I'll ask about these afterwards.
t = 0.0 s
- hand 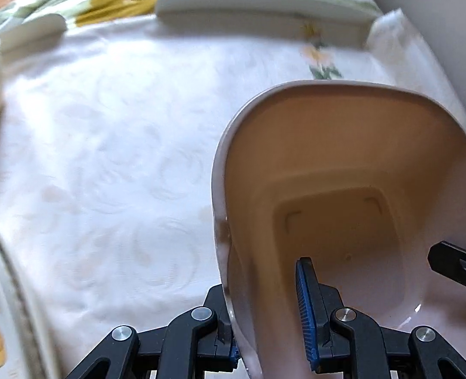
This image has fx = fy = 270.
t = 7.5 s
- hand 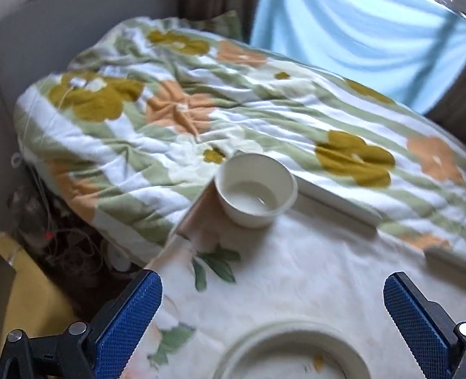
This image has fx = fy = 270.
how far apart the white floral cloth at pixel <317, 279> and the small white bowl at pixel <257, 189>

0.172 meters

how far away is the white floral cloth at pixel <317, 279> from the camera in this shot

0.352 meters

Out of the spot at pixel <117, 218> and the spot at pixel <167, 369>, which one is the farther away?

the spot at pixel <117, 218>

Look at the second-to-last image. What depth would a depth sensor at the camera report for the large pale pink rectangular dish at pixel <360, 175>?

0.158 meters

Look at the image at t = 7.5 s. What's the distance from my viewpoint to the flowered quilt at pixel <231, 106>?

0.904 meters

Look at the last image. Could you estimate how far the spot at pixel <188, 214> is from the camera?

0.368 meters

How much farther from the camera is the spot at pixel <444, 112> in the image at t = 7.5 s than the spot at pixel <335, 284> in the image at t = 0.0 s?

0.951 meters

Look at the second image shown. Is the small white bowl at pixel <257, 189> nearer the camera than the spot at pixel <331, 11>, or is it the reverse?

the small white bowl at pixel <257, 189>

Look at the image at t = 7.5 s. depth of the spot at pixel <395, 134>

0.914 meters

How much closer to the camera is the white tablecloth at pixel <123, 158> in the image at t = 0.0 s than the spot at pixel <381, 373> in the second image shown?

0.075 meters

